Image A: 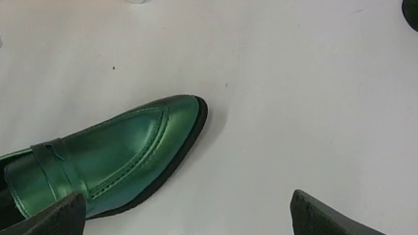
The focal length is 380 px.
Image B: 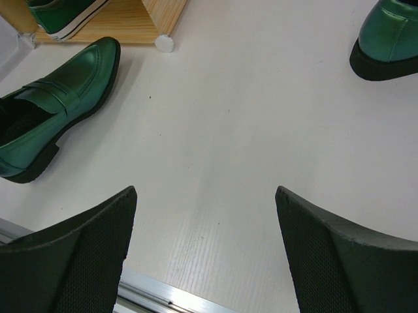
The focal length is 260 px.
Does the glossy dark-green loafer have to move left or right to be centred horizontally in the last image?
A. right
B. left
A. right
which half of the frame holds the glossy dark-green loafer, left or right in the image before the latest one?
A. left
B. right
A. left
